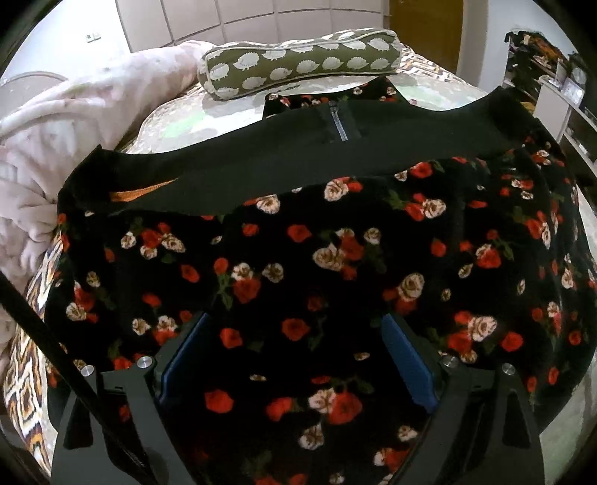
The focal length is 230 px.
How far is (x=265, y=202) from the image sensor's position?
128mm

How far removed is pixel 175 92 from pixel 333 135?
1.933 feet

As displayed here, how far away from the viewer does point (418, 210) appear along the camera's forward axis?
0.369 ft

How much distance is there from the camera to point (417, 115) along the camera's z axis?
170 mm

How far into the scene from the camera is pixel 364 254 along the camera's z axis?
0.367 feet

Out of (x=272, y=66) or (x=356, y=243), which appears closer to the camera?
(x=356, y=243)

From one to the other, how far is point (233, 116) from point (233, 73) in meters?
0.091

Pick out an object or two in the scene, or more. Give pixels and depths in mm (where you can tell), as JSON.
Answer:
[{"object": "green bolster pillow", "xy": [298, 59], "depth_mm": 304}, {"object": "large black garment", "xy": [298, 243], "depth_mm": 116}, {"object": "pink blanket", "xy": [55, 149]}, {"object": "short zipper", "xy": [337, 123], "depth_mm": 186}]

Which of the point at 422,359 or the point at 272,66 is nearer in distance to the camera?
the point at 422,359

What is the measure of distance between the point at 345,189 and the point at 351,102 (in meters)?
0.129

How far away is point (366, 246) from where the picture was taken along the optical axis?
0.113 meters

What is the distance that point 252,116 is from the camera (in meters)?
0.295

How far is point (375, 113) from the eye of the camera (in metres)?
0.179

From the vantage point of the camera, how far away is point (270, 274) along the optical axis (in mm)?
111

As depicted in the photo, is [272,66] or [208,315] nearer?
[208,315]

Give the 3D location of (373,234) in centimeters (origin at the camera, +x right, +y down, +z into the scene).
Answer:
(4.0, -0.8, 11.4)

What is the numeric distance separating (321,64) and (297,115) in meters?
0.252

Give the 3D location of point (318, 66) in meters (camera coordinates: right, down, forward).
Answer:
(0.040, -0.335, 0.319)
